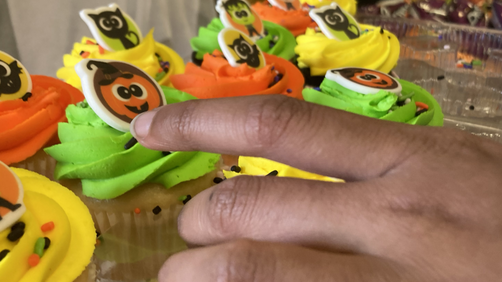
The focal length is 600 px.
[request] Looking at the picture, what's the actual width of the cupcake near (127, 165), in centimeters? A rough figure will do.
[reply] Roughly 6cm.
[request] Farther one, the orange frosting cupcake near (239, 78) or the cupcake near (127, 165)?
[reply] Looks like the orange frosting cupcake.
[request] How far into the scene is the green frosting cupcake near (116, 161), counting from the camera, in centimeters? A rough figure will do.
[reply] Depth: 23cm.
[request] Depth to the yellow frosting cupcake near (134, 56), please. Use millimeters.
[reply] Depth: 315mm.
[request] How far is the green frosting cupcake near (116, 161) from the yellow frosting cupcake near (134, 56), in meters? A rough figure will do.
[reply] Around 0.10m, point to point.
